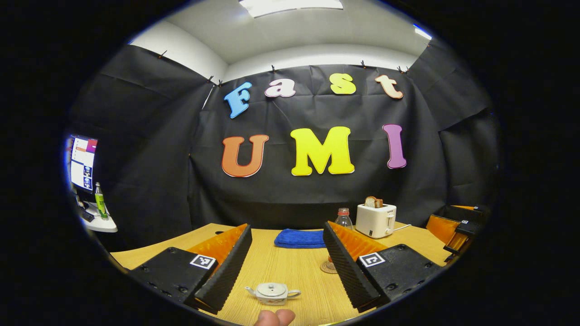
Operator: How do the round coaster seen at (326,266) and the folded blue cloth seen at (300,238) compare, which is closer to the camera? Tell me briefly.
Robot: Going with the round coaster.
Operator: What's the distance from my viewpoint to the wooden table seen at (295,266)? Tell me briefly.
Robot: It's roughly 31.8 cm from the lens.
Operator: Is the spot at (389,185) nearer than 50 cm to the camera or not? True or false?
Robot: False.
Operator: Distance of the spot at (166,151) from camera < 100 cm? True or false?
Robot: True.
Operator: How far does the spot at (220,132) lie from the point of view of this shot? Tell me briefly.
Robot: Around 83.4 cm.
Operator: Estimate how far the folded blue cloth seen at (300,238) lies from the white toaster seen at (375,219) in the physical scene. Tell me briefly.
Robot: approx 30.9 cm
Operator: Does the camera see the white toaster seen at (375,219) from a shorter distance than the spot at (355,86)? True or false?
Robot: True.
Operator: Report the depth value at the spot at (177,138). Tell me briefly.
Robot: That's 66.4 cm.
